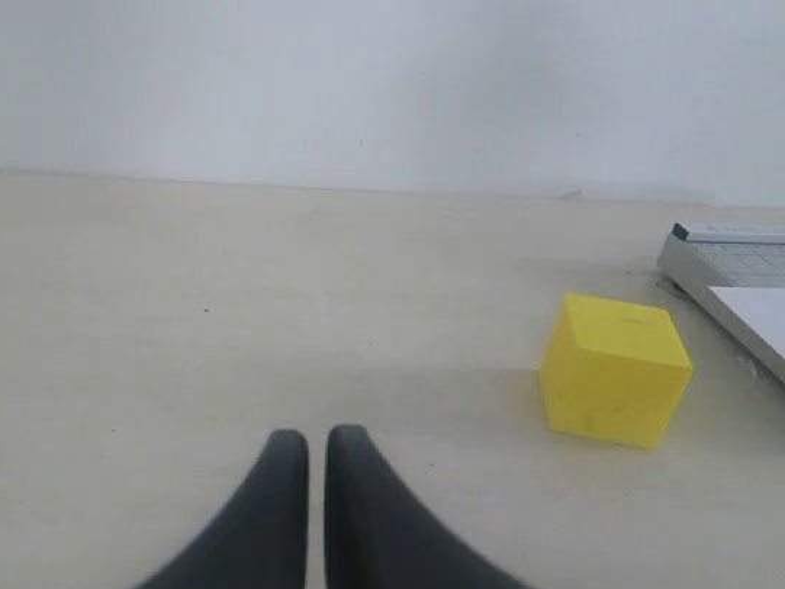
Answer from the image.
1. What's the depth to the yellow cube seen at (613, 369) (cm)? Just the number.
38.9
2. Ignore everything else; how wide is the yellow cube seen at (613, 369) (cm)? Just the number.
8.5
